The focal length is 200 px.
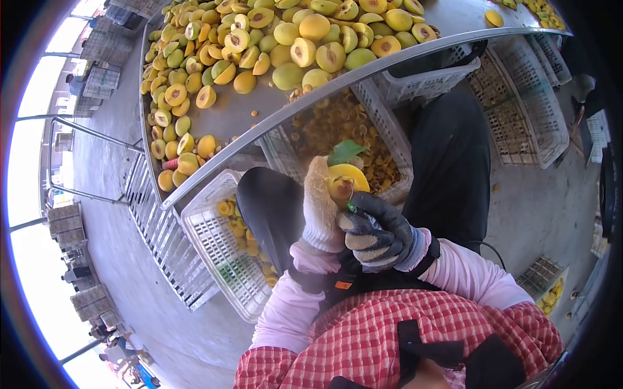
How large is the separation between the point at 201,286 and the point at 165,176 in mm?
669

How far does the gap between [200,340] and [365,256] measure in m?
1.863

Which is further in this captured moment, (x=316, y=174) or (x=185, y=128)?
(x=185, y=128)

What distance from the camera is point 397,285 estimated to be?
0.279 m

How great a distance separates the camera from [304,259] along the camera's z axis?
271mm

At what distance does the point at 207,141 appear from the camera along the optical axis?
1.371 feet

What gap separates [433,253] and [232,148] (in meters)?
0.392

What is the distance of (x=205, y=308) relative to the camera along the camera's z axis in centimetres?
106.6

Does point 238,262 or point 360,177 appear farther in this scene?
point 238,262

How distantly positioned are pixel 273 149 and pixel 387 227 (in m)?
0.417

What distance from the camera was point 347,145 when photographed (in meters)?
0.259

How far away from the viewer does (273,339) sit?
0.241m

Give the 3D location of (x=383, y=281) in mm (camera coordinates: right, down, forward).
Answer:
(116, 144, 290)

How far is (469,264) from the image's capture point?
8.90 inches

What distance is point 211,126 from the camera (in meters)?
0.430

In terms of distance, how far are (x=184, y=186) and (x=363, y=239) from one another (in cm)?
40.7

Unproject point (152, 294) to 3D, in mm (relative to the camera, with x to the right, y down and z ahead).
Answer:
(-1642, 1047, 1345)

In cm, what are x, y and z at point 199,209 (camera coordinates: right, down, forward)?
(-45.4, 6.8, 71.2)

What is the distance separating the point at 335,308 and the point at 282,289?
106mm

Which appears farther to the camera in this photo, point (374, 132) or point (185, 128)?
point (374, 132)

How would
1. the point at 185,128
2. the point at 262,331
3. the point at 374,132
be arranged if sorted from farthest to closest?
the point at 374,132
the point at 185,128
the point at 262,331

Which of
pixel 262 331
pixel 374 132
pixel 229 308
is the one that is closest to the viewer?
pixel 262 331

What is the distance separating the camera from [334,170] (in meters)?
0.251
